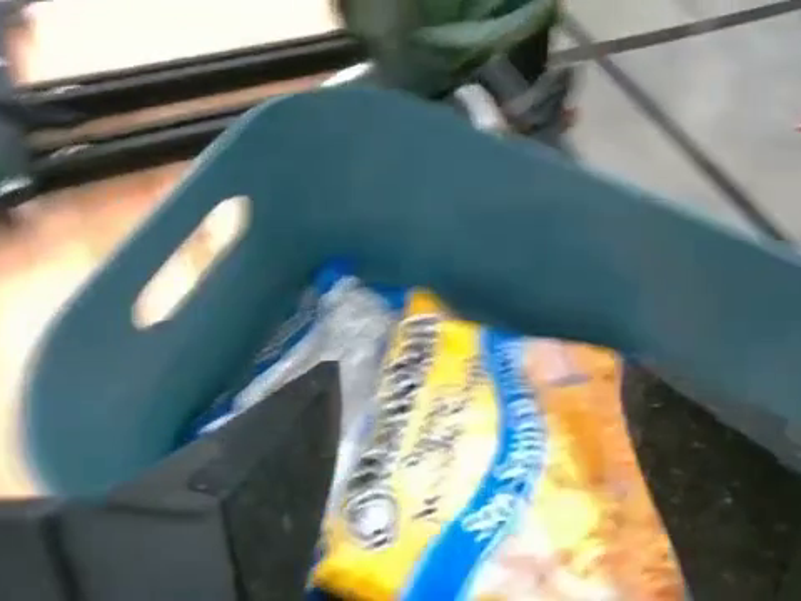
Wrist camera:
Operator: tcp to the teal bin at pixel (444,186) along the approach axis, how far
Robot: 0.149 metres
Operator: sideways offset the blue-and-yellow Maruchan packet at pixel (428,436) vs gripper
Robot: 0.010 metres left
Operator: How do I reposition the tool tip sideways and up or down so it's aimed at the teal bin at pixel (444,186)?
Robot: 0.003 metres left / 0.018 metres up
